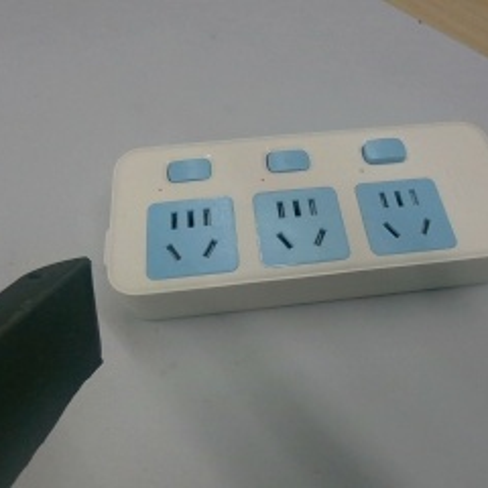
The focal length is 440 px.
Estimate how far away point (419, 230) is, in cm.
17.2
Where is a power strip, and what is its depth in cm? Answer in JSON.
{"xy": [306, 218], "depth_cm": 17.4}
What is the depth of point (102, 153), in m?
0.23
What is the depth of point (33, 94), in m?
0.25
